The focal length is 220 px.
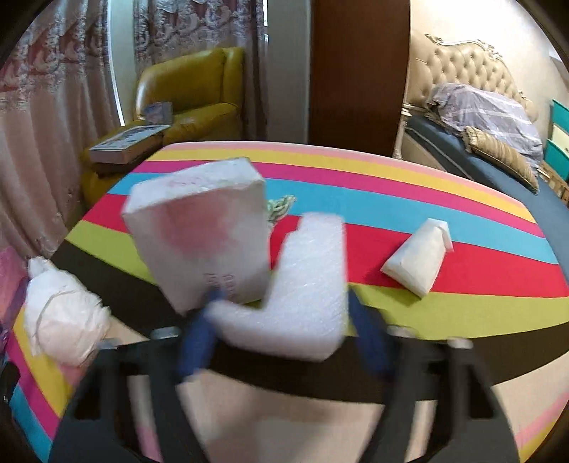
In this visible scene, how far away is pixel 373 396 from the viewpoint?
0.096m

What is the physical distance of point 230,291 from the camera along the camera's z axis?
0.413ft

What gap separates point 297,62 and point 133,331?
143.4cm

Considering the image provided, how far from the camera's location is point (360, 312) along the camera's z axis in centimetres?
8.9

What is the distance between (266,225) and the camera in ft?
0.345

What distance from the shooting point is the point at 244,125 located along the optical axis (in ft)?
4.895

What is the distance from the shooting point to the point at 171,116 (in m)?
1.056

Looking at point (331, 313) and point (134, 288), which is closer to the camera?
point (331, 313)

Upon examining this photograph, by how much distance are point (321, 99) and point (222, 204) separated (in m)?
0.551

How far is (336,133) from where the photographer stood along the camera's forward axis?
56.6 cm

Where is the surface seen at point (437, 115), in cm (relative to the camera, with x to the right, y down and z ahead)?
(107.6, -83.2, 108.9)

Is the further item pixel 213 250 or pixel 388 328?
pixel 213 250

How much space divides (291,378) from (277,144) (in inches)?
12.85

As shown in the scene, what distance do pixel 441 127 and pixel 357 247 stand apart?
5.127 feet

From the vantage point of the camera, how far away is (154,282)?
15.8 centimetres

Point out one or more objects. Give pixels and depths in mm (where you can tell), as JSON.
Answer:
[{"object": "white box", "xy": [202, 234], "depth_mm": 96}, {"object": "bed", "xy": [480, 118]}, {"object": "green-white cord", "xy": [280, 204]}, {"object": "small white packet", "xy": [420, 260], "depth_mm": 139}]

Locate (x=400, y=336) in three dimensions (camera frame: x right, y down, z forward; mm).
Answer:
(45, 39, 69)

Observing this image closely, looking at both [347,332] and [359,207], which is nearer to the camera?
[347,332]
